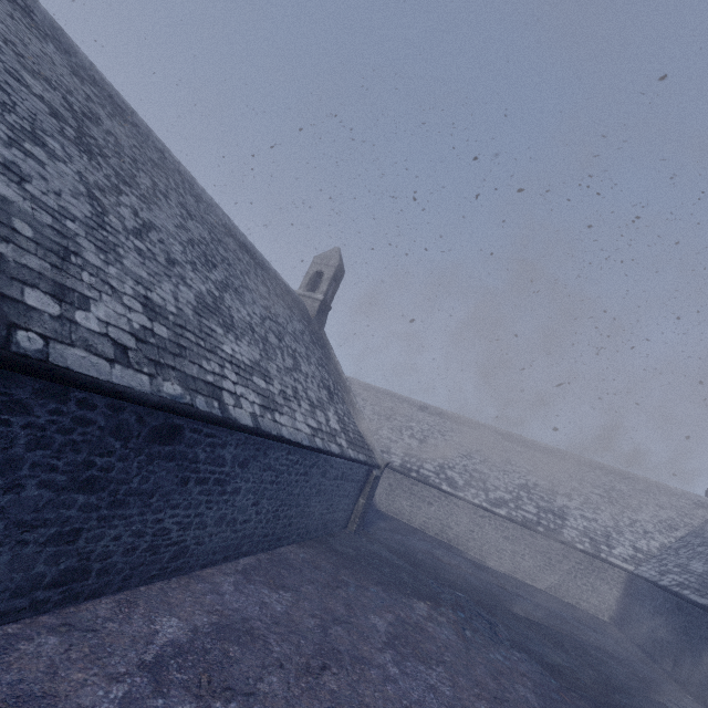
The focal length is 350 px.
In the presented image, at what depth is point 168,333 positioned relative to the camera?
578 centimetres

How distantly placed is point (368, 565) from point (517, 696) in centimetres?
507

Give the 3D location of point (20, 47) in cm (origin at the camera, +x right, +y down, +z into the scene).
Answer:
(-581, -535, 616)

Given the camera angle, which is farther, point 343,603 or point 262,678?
point 343,603

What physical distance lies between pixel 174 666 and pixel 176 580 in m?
2.03

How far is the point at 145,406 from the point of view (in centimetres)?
466

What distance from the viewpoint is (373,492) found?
1573cm

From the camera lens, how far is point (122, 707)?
3645mm

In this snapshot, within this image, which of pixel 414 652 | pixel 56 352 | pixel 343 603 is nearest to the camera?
pixel 56 352

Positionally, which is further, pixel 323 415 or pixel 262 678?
pixel 323 415

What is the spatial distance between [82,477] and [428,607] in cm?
962

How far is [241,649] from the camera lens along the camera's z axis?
520cm

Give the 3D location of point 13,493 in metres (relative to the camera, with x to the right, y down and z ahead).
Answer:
(-3.59, 1.48, 3.74)

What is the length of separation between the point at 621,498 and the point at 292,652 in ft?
86.7

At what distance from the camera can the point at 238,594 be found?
21.7ft

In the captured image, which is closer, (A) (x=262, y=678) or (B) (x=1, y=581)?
(B) (x=1, y=581)

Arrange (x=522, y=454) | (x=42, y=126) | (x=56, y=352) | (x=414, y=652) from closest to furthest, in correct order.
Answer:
(x=56, y=352) < (x=42, y=126) < (x=414, y=652) < (x=522, y=454)

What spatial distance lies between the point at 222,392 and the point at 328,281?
538 inches

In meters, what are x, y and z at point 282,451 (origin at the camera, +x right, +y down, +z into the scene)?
(-1.71, 2.34, 8.47)

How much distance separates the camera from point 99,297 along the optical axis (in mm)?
4695

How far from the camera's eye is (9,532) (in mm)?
3799

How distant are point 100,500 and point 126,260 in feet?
11.8

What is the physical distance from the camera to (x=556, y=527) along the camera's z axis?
830 inches
